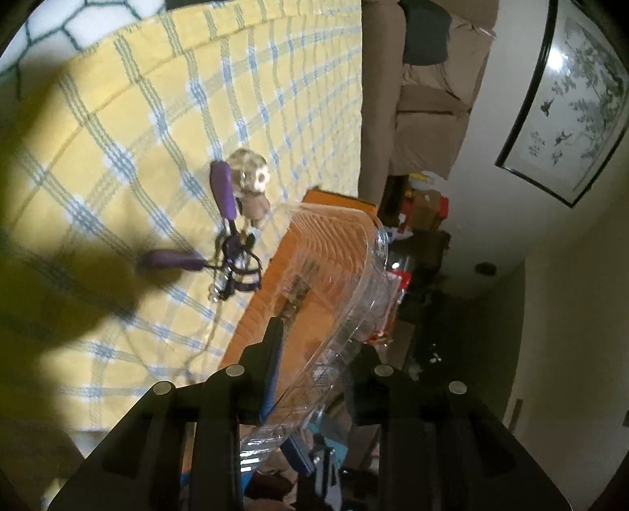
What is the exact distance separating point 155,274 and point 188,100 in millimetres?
89

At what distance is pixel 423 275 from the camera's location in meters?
2.79

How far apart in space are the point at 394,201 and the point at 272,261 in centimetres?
152.3

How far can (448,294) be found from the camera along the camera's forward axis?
129.18 inches

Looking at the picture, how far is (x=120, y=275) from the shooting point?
86 mm

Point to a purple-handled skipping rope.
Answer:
(223, 190)

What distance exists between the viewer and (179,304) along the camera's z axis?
0.13 m

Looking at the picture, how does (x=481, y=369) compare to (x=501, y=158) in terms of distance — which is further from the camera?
(x=481, y=369)

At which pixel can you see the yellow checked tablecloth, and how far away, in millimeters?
[135,114], 67 millimeters

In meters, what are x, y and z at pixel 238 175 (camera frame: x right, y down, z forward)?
(-0.045, -0.048, 0.138)

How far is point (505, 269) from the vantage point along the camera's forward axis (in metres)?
2.47

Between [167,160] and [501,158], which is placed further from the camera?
[501,158]

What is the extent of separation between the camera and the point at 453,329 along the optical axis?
306.2 centimetres

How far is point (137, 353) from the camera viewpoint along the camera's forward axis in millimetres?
103

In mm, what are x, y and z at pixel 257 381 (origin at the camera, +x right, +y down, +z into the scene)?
(-19, 42, 73)

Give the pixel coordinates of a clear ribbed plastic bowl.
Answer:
[343,274]

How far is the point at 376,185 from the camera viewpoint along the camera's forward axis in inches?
50.85

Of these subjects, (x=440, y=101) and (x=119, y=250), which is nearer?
(x=119, y=250)

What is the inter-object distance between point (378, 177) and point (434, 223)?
124.3 cm

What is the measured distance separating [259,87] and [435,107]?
4.996 ft
